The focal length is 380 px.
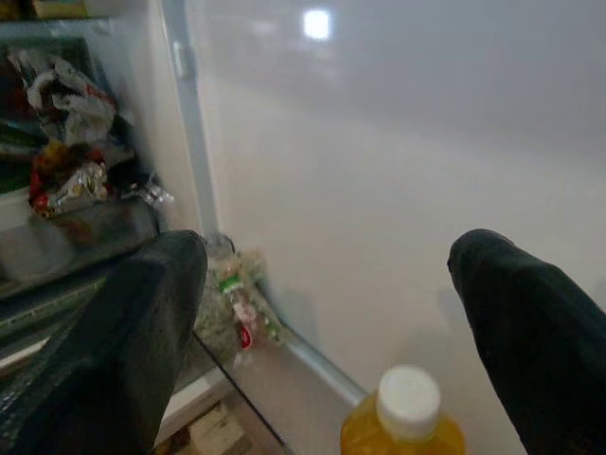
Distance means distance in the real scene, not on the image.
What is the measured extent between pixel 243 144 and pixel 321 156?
0.404 ft

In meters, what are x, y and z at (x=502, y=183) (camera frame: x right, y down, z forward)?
(0.109, -0.021, 0.208)

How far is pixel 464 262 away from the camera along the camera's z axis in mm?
95

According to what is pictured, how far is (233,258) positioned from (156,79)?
26.2 cm

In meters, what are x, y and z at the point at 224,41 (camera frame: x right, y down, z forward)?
(-0.074, -0.174, 0.370)

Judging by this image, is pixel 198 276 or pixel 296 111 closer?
pixel 198 276

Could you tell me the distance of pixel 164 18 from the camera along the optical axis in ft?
1.326

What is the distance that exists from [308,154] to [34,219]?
482 mm

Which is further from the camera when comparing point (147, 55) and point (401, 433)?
point (147, 55)

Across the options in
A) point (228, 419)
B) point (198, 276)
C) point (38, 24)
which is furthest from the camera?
point (228, 419)

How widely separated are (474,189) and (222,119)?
0.960 feet

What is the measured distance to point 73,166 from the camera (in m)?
0.604

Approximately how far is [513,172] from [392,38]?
0.347 feet

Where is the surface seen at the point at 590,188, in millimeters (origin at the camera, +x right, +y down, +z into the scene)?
(133, -15, 176)

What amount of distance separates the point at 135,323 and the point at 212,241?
472 mm

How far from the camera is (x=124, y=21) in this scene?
52.4 cm

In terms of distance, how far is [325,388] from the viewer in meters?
0.413

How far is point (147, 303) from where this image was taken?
6.4cm

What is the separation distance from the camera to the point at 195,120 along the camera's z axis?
18.25 inches

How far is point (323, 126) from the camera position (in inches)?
11.96

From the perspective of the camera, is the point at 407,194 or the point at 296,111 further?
the point at 296,111

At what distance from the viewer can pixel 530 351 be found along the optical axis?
0.069 metres

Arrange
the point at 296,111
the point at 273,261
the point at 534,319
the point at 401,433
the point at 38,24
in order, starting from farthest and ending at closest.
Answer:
the point at 38,24
the point at 273,261
the point at 296,111
the point at 401,433
the point at 534,319
